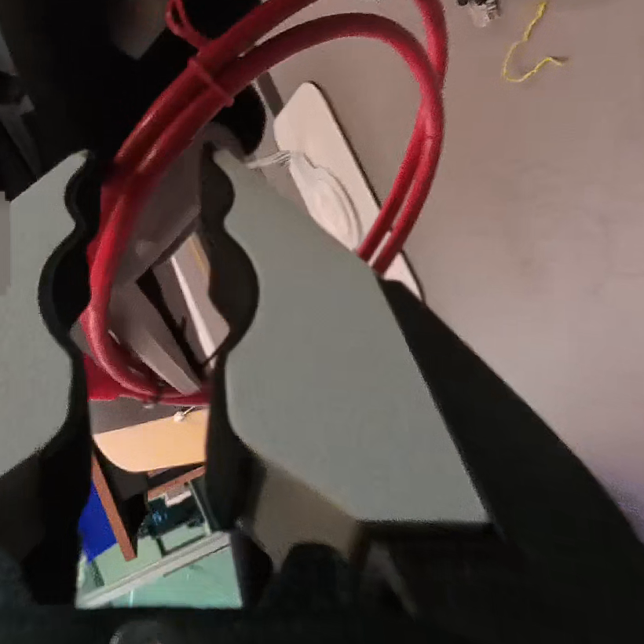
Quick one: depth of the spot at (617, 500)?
47.1 centimetres

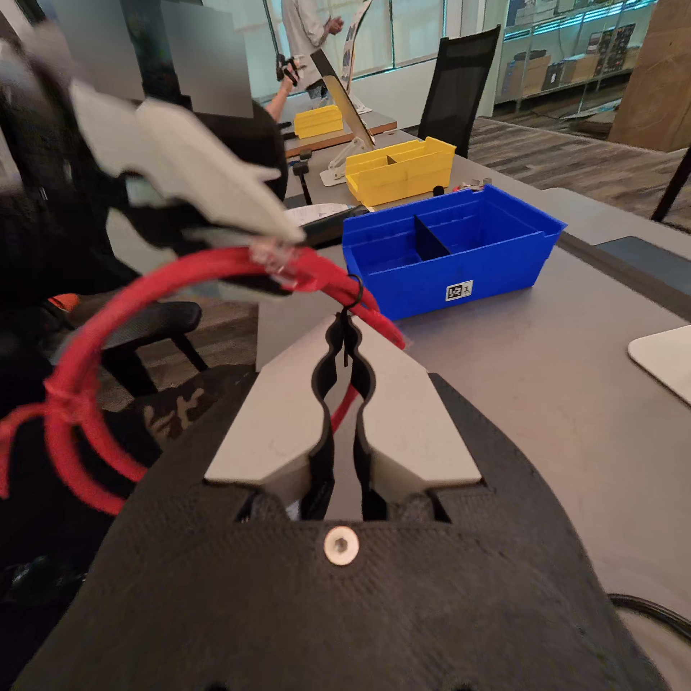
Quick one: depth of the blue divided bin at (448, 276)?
42.1 centimetres

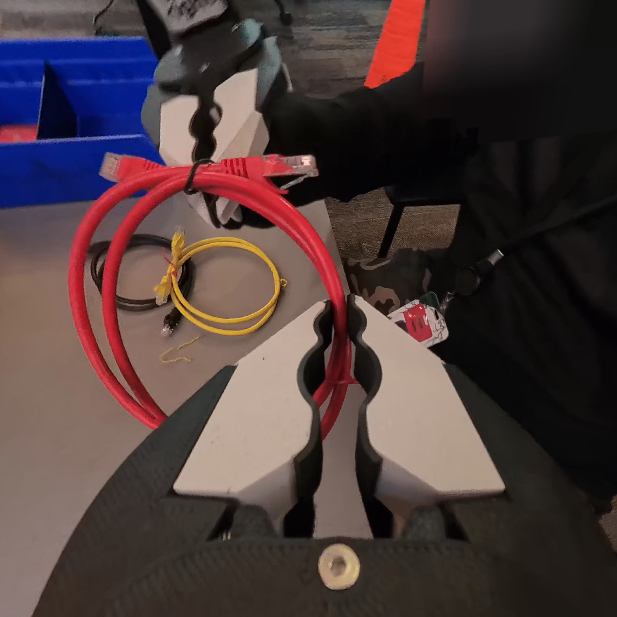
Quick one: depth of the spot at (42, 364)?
41.6 centimetres

